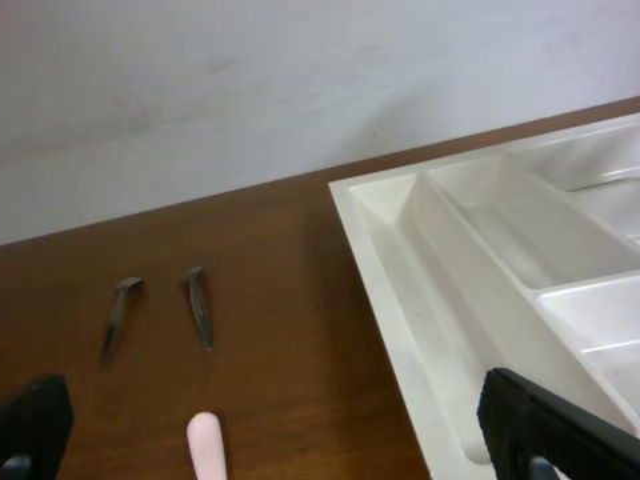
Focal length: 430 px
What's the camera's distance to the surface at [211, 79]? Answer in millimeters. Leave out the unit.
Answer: 540
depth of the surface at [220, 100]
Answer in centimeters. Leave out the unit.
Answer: 55.3
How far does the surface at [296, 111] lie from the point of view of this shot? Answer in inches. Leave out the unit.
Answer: 22.7
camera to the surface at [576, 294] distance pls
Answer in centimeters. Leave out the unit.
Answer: 27.8
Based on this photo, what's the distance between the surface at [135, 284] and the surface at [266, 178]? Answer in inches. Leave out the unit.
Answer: 9.7
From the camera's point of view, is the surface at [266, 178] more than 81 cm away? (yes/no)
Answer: no
